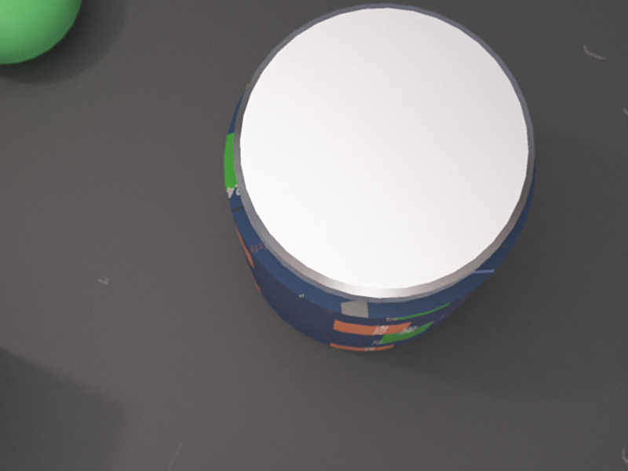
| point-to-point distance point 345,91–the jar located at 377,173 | 23 mm |
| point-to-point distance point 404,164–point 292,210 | 30 mm |
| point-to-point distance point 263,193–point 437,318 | 83 mm |
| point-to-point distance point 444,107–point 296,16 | 152 mm |
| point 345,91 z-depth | 333 mm |
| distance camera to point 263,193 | 328 mm |
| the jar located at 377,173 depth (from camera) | 329 mm |
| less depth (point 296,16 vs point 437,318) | point 437,318 |
